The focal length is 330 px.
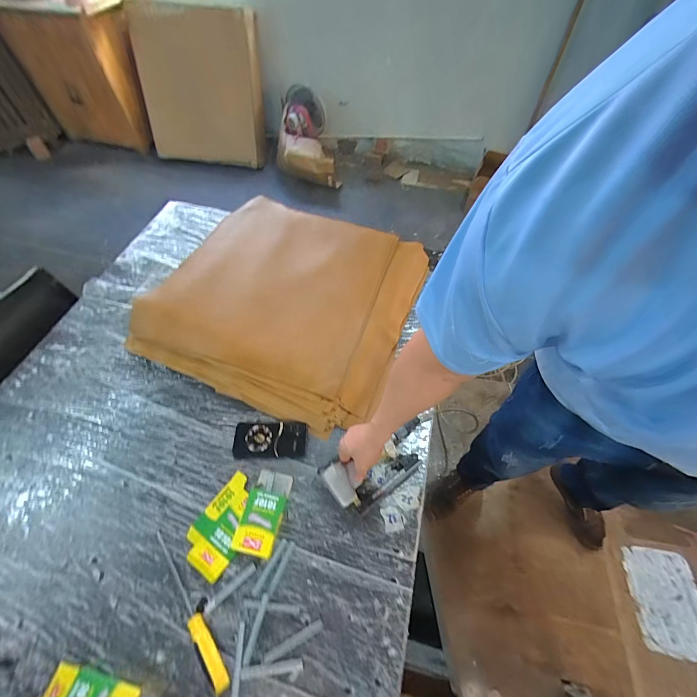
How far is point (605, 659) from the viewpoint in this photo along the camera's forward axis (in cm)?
94.3

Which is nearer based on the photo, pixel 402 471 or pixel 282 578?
pixel 282 578

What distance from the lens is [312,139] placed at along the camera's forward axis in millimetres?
2287

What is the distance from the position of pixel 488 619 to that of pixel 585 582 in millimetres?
337

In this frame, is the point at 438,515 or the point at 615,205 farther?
the point at 438,515

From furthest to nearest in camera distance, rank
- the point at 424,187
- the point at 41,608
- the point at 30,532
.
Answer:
the point at 424,187 → the point at 30,532 → the point at 41,608

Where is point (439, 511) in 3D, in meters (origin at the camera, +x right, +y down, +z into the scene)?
(0.304, 0.544, 1.111)

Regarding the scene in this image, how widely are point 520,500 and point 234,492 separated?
0.976 m

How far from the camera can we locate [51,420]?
78.1 cm

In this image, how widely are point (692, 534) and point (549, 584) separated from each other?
0.530 meters

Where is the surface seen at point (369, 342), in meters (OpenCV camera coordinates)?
(0.054, -0.015, 0.865)

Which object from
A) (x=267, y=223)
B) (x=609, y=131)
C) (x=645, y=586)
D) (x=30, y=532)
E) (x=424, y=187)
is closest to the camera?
(x=609, y=131)

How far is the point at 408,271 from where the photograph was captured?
1.016m

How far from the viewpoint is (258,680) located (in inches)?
21.71

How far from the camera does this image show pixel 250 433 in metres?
0.759

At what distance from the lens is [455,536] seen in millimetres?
1092

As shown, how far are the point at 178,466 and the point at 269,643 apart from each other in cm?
38.1

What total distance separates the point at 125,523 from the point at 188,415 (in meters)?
0.242

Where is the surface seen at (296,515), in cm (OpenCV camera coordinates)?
(-10.8, 34.4, 68.6)

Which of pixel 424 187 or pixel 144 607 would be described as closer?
pixel 144 607

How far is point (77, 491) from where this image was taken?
0.700 m

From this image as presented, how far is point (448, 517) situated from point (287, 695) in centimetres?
72.0

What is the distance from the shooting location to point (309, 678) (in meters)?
0.555
